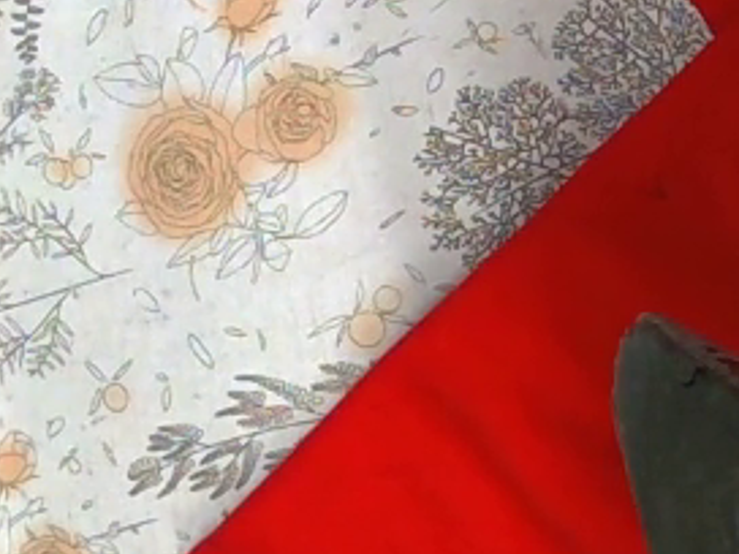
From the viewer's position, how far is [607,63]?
12.69 inches

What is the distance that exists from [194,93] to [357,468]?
12.5 cm

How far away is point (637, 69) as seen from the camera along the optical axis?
0.32 meters

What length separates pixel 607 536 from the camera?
0.32 metres

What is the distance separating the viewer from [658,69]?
318 mm

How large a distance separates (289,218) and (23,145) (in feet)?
0.33

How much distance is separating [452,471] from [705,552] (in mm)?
215

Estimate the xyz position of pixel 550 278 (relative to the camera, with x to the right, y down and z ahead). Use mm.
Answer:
(48, 0, 321)

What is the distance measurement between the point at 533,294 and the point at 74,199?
0.15 meters

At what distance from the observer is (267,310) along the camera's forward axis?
0.36 m

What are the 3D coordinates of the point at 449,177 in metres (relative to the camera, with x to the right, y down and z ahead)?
(0.022, -0.029, 0.339)

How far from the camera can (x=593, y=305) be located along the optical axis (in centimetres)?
31.8

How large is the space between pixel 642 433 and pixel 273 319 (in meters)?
0.22

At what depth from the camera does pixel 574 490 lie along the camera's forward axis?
12.73 inches

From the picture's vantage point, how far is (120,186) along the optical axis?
14.76 inches

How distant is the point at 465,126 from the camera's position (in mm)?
336

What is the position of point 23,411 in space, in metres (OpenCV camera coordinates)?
(-0.117, 0.045, 0.391)
